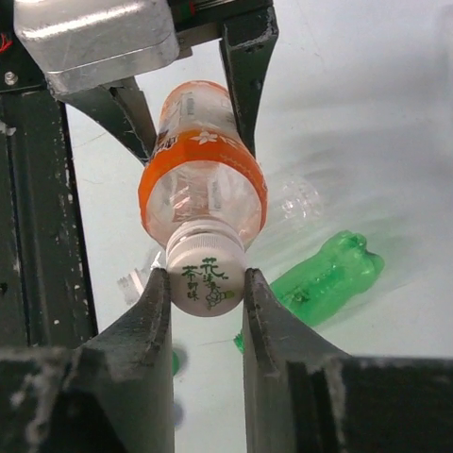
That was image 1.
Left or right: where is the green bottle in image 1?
right
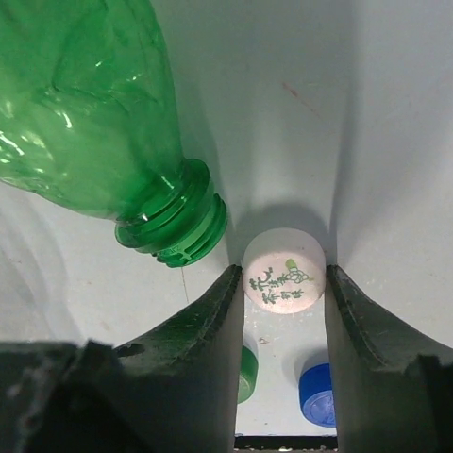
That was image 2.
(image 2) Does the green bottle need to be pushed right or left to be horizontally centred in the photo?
right
